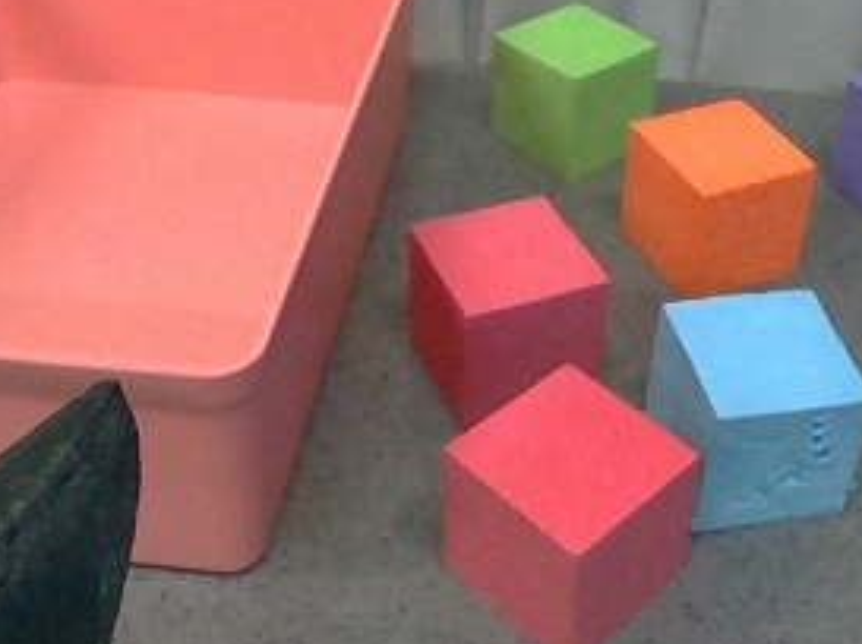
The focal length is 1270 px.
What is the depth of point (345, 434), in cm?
48.4
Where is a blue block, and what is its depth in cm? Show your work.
Pixel: (762, 389)
Opposite edges: (746, 295), (778, 520)
Size in the image = sqrt((778 - 746)**2 + (520 - 295)**2) = 227 px
Actual size ~ 8.1 cm
Distance = focal length * actual size / size in the image = 1270 * 8.1 / 227 = 45.3 cm
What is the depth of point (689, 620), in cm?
42.0
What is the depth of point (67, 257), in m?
0.561
